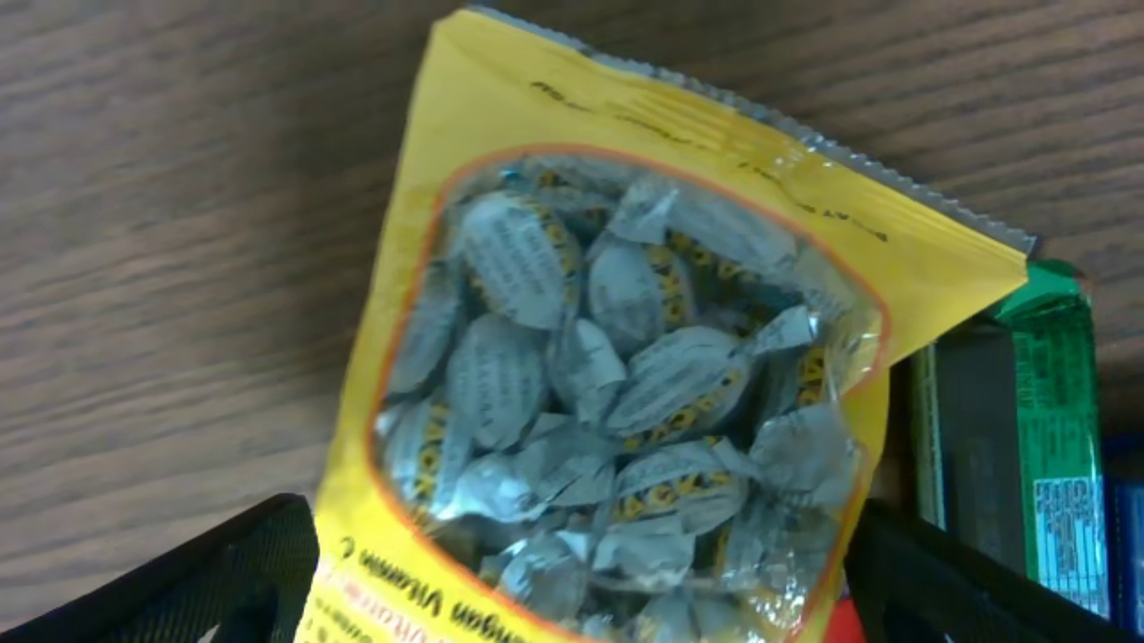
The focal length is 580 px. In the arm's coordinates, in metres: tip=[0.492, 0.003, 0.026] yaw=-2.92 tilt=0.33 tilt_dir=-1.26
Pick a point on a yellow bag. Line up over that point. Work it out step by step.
Yellow bag: pixel (624, 358)
Spot straight below the gripper: (570, 516)
Offset right in the picture ≈ 0.009 m
Offset up in the picture ≈ 0.027 m
Picture right, in the arm's axes = (cos(yaw), sin(yaw)) = (cos(-2.92), sin(-2.92)) = (-0.976, -0.220)
Picture up, in the arm's axes = (-sin(yaw), cos(yaw)) = (0.220, -0.976)
Move = offset right * picture right + offset up * picture up = 0.009 * (-0.976, -0.220) + 0.027 * (0.220, -0.976) = (-0.003, -0.028) m
Target = tip + move = (0.492, 0.003) + (-0.003, -0.028) = (0.489, -0.025) m
Length of the move = sqrt((-0.003)^2 + (-0.028)^2) = 0.028 m
Lined up already (within 0.02 m)? 0.028 >= 0.02, so no
